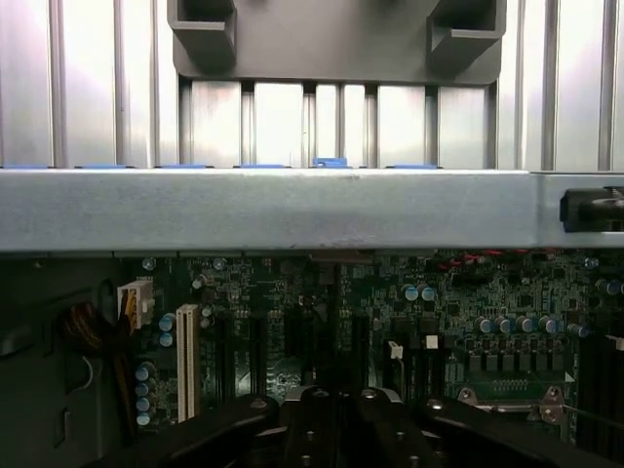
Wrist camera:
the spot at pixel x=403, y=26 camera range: 9.6in
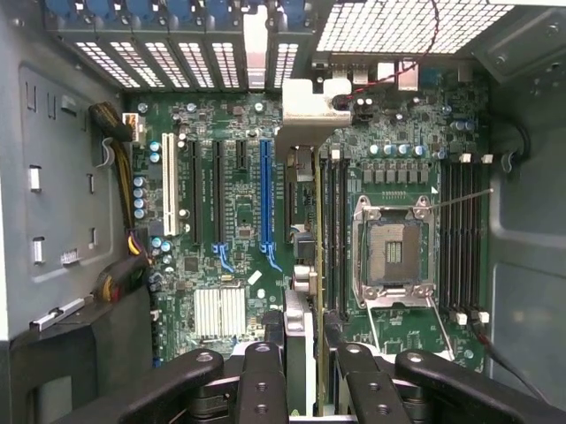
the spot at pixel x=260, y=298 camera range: 12.2in
